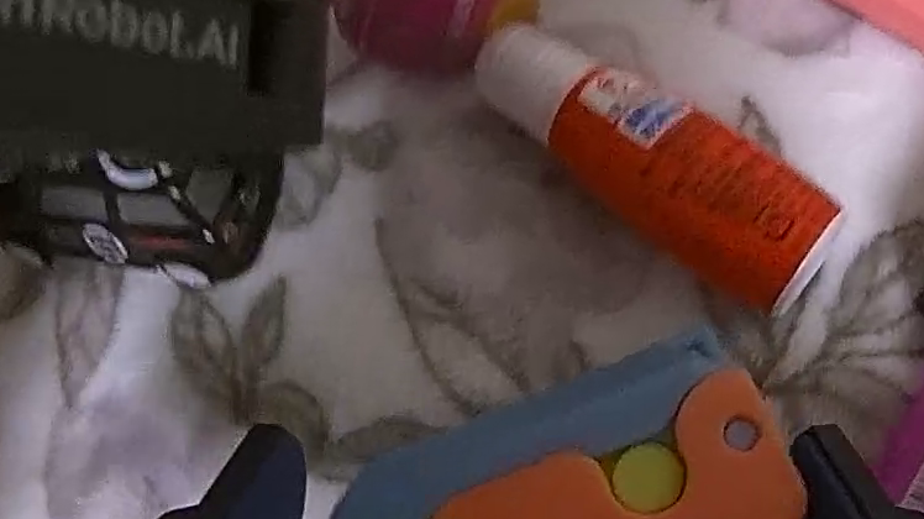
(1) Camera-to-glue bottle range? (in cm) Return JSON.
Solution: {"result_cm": 12.4}
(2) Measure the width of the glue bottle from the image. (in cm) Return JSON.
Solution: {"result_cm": 2.4}
